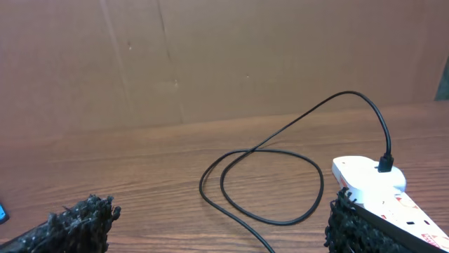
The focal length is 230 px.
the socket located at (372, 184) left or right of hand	right
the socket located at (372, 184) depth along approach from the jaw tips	15.4 cm
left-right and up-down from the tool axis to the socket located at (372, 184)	18.5 cm to the right, 11.2 cm down
